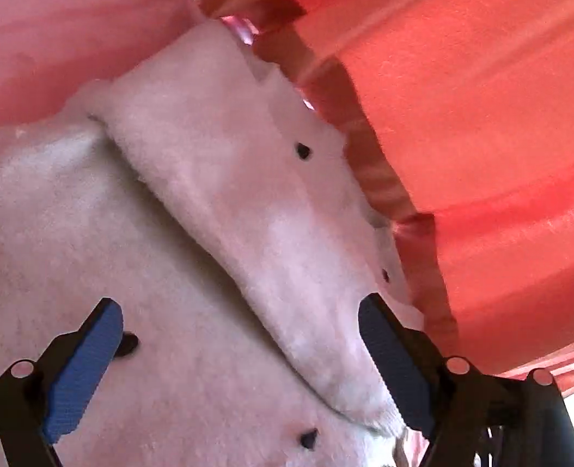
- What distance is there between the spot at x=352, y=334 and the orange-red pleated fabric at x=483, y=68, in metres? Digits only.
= 0.274
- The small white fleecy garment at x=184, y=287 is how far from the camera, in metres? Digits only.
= 0.163
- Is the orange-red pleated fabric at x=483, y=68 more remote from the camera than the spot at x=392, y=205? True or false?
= false
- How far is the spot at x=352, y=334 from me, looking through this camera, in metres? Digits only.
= 0.257
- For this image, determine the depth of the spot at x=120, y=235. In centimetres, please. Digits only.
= 13.8
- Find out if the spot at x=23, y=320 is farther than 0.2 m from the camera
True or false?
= false
